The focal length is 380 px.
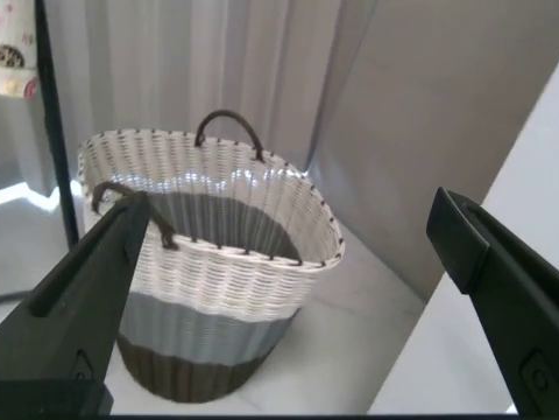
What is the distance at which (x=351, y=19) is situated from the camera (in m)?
1.374

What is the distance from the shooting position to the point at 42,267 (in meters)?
0.992

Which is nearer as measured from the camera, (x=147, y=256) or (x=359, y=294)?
(x=147, y=256)

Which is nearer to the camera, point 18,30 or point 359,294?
point 18,30

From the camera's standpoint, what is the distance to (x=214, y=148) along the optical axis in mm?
797

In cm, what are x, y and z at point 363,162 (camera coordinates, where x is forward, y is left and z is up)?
(138.6, -30.6, 17.2)

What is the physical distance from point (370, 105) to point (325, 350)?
33.77 inches

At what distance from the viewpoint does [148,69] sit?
4.024ft

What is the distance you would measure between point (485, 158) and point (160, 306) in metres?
0.918

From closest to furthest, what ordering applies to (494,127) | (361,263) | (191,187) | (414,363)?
(414,363) → (191,187) → (494,127) → (361,263)

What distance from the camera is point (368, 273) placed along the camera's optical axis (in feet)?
4.082

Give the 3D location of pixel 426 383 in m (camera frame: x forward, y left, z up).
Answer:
(0.468, -0.181, -0.213)

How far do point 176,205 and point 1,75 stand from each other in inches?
16.75

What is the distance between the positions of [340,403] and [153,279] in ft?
1.803

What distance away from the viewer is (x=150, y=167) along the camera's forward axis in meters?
0.808

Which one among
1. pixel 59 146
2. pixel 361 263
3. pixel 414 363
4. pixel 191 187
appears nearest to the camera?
pixel 414 363

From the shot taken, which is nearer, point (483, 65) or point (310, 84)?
point (483, 65)

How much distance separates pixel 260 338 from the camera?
2.144ft

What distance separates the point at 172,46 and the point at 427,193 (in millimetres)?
938

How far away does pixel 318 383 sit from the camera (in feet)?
2.900

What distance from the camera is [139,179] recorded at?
80.8 centimetres

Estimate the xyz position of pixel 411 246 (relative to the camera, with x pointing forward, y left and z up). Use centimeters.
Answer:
(121.7, -42.1, -11.7)

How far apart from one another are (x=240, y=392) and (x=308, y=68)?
3.817ft
